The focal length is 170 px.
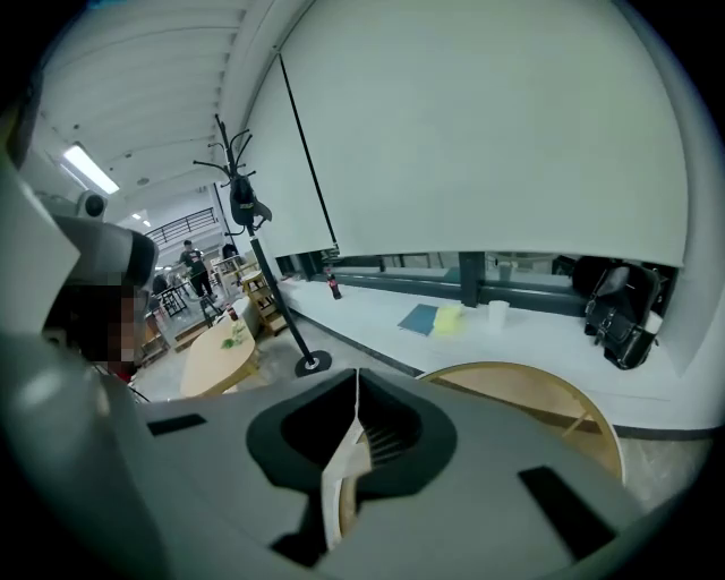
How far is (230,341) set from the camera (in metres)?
0.859

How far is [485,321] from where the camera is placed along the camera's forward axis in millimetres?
611

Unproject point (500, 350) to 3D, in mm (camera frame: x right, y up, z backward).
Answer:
(476, -219, -467)

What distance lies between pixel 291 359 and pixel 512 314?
1498 millimetres

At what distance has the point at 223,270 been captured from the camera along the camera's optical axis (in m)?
3.117

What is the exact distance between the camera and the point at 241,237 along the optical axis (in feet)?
9.251

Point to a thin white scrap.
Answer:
(341, 477)

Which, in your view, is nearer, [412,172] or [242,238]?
[412,172]

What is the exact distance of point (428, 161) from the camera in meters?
0.533

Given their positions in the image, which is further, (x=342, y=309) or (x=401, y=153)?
(x=342, y=309)

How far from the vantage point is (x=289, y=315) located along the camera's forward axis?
41.14 inches

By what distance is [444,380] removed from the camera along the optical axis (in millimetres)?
421

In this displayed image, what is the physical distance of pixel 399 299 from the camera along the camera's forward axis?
991 millimetres

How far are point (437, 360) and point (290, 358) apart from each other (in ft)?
3.807

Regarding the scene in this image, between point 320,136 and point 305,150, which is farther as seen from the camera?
point 305,150

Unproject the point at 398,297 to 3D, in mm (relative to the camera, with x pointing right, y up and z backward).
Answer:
(230, -67, -1015)

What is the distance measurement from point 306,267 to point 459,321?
1687mm

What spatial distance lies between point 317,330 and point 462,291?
52.39 inches
